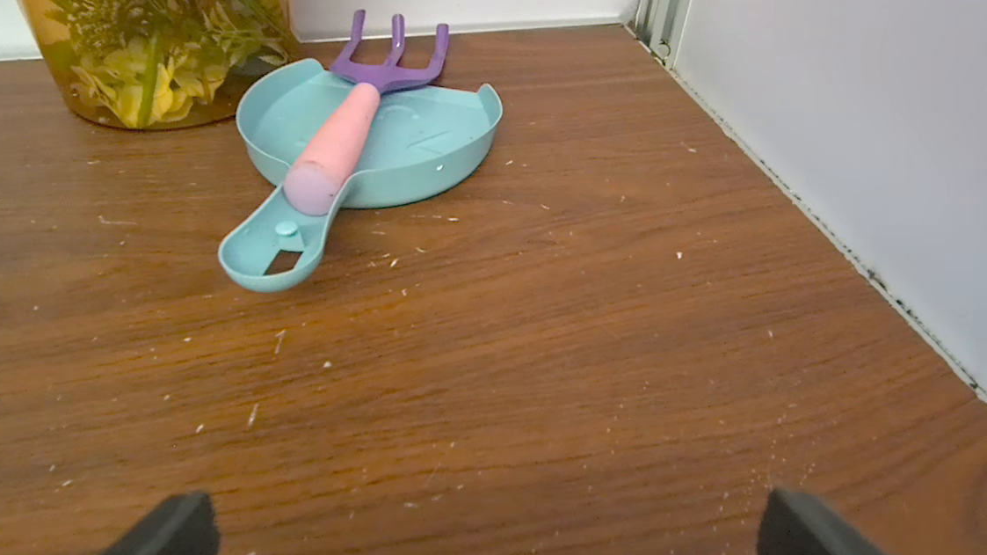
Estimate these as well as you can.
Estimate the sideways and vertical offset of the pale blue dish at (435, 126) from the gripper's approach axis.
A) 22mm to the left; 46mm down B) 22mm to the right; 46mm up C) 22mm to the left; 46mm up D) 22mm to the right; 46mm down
A)
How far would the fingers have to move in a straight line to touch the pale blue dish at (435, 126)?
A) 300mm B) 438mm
A)
